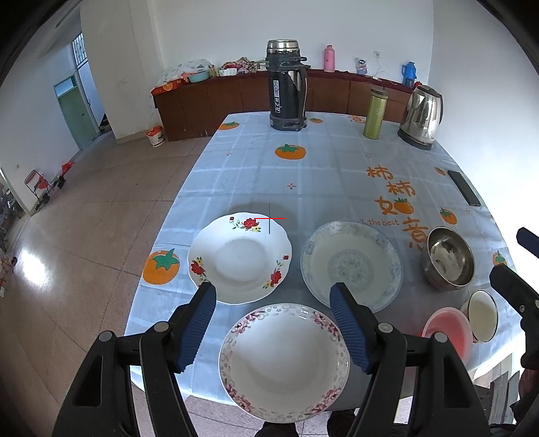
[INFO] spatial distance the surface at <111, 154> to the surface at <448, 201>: 4.372 m
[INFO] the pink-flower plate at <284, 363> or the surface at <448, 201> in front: the pink-flower plate at <284, 363>
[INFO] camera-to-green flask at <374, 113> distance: 0.552 m
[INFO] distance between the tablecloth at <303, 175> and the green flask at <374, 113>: 0.372 m
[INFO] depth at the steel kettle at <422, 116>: 0.521 m
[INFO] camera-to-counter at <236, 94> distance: 1.984 m
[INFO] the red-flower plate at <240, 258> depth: 0.364 m
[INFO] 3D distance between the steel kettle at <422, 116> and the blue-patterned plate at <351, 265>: 0.671 m
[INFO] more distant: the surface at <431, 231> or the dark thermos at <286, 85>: the dark thermos at <286, 85>
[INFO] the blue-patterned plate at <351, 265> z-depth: 0.334 m
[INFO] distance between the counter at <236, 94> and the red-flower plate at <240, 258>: 2.332 m
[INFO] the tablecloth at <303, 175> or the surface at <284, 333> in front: the surface at <284, 333>
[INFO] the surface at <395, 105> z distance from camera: 1.771 m
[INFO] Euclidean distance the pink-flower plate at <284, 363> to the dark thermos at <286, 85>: 0.706 m
